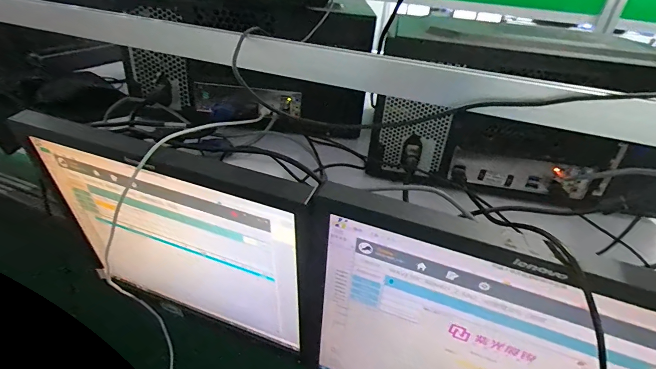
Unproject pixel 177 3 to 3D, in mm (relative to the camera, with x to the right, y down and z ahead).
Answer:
(-205, -246, 504)

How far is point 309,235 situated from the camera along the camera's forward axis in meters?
0.36

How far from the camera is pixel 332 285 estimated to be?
383mm

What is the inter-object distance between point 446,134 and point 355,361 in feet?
0.96

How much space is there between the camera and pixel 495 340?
338mm

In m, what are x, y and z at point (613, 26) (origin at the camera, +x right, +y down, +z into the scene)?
(0.722, -0.399, 0.940)

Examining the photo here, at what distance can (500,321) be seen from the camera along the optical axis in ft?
1.06

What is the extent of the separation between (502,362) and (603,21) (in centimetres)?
98.9

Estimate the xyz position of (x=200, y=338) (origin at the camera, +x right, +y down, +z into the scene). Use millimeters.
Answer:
(-214, 260, 615)

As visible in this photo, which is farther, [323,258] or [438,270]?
[323,258]

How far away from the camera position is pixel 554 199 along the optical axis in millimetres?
438

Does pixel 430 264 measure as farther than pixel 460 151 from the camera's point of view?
No

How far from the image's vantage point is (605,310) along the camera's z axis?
27.7cm

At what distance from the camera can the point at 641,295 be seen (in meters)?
0.25

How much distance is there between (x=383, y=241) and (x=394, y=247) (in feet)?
0.03

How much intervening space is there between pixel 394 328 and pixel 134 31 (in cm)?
38.5

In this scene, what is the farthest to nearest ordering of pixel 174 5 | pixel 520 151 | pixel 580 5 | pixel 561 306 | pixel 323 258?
pixel 580 5 > pixel 174 5 > pixel 520 151 > pixel 323 258 > pixel 561 306

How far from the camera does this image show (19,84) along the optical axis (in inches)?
23.37

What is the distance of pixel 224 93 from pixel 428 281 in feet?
1.29

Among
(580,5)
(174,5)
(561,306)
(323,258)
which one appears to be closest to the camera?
(561,306)

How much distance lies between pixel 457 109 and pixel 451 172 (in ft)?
0.26

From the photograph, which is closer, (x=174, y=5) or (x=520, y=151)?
(x=520, y=151)

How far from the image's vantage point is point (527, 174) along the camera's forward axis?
1.435ft
